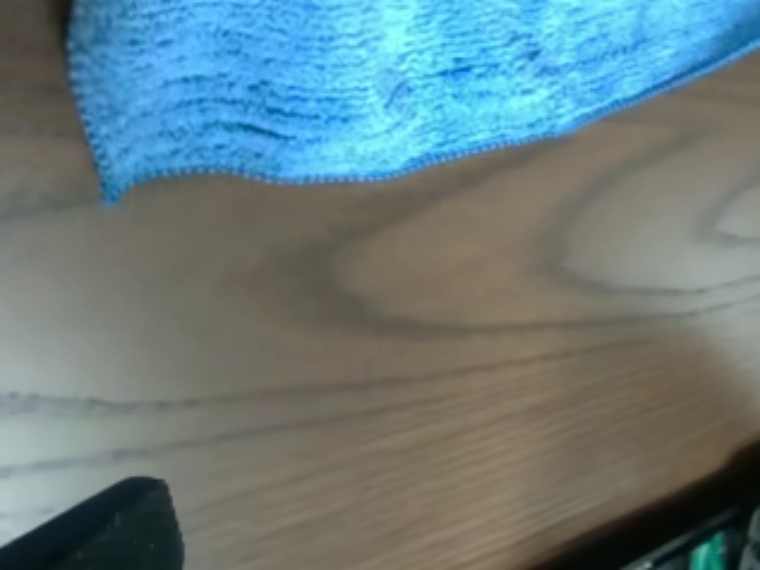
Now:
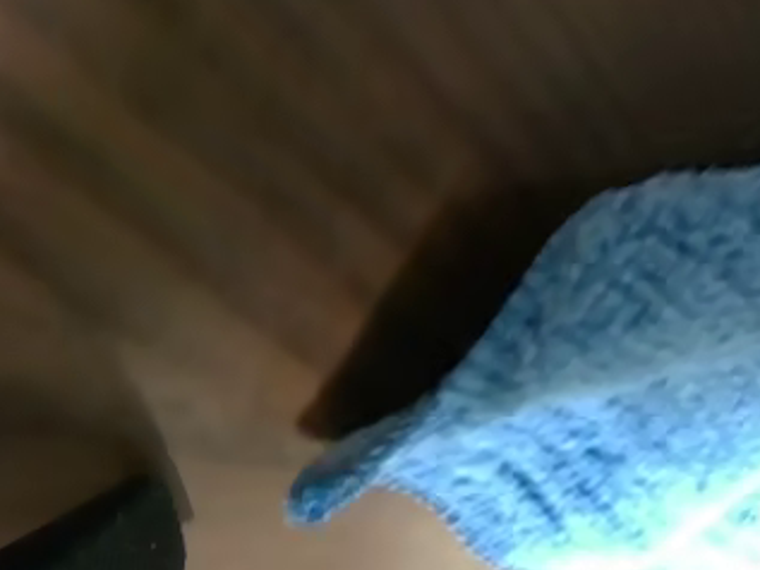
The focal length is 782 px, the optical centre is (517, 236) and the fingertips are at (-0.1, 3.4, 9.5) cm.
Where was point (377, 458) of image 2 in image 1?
[110, 155]
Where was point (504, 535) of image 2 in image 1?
[269, 161]
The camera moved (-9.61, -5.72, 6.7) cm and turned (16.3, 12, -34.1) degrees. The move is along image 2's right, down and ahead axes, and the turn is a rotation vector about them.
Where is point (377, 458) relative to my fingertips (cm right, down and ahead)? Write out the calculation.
In image 1: (110, 155)
Lens distortion: small
Without the rotation = (110, 155) rotated by (-16.3, -12, 34.1) degrees = (-31, 82)
Shift in x = -31 - 377 = -408 px
Pixels from centre = -31 - 517 = -548 px
Depth = (focal length * move right - pixels from centre * move ahead) / shift = (782 * (-9.61) - (-548) * 6.7) / (-408) = (-7515.02 - (-3671.6)) / (-408) = -3843.42 / (-408) = 9.4 cm
Right of the camera = (x - centre x) * depth / focal length = (377 - 517) * 9.4 / 782 = -1.7 cm
Down from the camera = (y - centre y) * depth / focal length = (458 - 236) * 9.4 / 782 = 2.7 cm
From the fingertips = (right, down, depth) - fingertips = (-1.7, 2.7, 9.4) - (-0.1, 3.4, 9.5) = (-1.6, -0.7, -0.1) cm
Would the fingertips close on that exact spot? yes
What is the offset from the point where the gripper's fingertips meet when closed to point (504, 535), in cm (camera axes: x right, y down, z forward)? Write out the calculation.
In image 1: (269, 161)
Lens distortion: small
Without the rotation = (269, 161) rotated by (-16.3, -12, 34.1) degrees = (115, 189)
Shift in x = 115 - 504 = -389 px
Pixels from centre = 115 - 517 = -402 px
Depth = (focal length * move right - pixels from centre * move ahead) / shift = (782 * (-9.61) - (-402) * 6.7) / (-389) = (-7515.02 - (-2693.4)) / (-389) = -4821.62 / (-389) = 12.4 cm
Right of the camera = (x - centre x) * depth / focal length = (504 - 517) * 12.4 / 782 = -0.2 cm
Down from the camera = (y - centre y) * depth / focal length = (535 - 236) * 12.4 / 782 = 4.7 cm
From the fingertips = (right, down, depth) - fingertips = (-0.2, 4.7, 12.4) - (-0.1, 3.4, 9.5) = (-0.1, 1.3, 2.9) cm
Would the fingertips close on that exact spot? no
